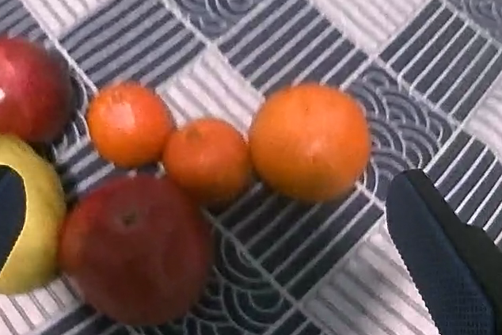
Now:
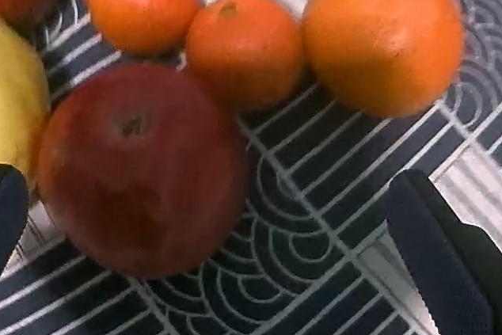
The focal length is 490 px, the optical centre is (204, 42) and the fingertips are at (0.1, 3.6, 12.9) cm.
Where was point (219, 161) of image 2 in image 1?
[193, 240]
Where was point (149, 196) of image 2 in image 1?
[144, 267]
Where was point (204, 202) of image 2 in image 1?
[184, 270]
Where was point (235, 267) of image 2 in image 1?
[210, 318]
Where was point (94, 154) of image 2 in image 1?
[103, 239]
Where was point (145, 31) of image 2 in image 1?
[132, 150]
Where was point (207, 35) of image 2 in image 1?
[178, 151]
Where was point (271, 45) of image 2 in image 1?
[226, 156]
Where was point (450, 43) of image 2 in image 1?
[362, 144]
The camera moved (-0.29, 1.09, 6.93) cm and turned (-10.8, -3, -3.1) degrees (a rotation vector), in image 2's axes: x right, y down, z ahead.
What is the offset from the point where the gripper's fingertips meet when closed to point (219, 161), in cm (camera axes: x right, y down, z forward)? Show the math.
Match in image 1: (193, 240)
Lens distortion: too large to triangulate
Estimated depth ≈ 14.1 cm
Right of the camera = (x − centre x) × depth ÷ focal length = (219 − 204) × 14.1 ÷ 490 = 0.4 cm
Down from the camera = (y − centre y) × depth ÷ focal length = (161 − 42) × 14.1 ÷ 490 = 3.4 cm
Offset = (right, down, depth) − fingertips = (0.4, 3.4, 14.1) − (0.1, 3.6, 12.9) = (0.3, -0.2, 1.2) cm
Between the fingers? maybe
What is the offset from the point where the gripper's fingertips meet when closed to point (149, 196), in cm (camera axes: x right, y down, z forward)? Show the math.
Match in image 1: (144, 267)
Lens distortion: too large to triangulate
Estimated depth ≈ 13.1 cm
Right of the camera ≈ -1.5 cm
Down from the camera ≈ 4.3 cm
Offset = (right, down, depth) − fingertips = (-1.5, 4.3, 13.1) − (0.1, 3.6, 12.9) = (-1.6, 0.7, 0.2) cm
Between the fingers? yes
